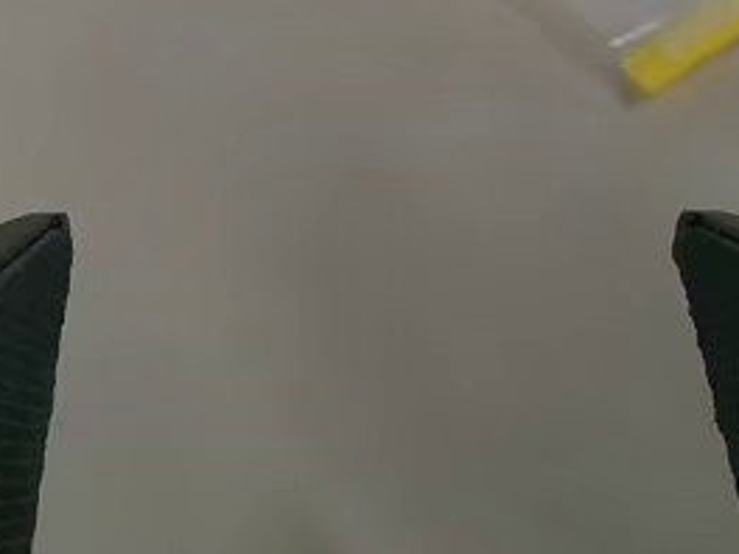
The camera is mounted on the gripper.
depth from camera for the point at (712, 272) I'd say 0.101 metres.
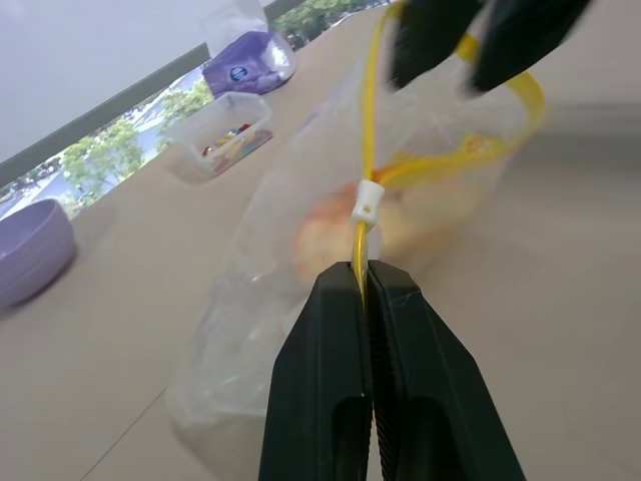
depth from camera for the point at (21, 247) I'd say 0.361 metres.
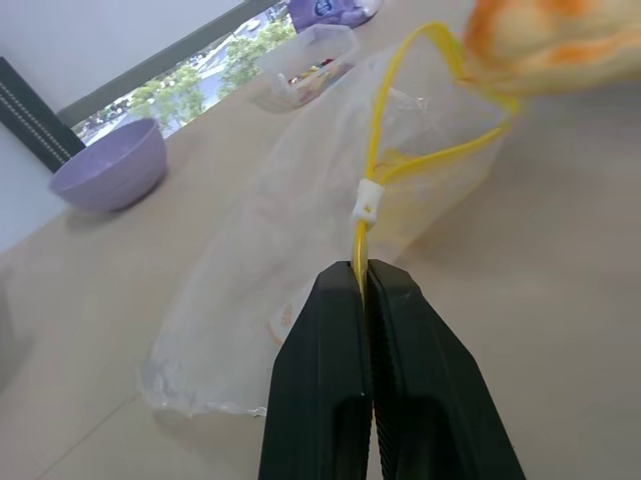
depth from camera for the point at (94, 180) I'd say 0.384 metres.
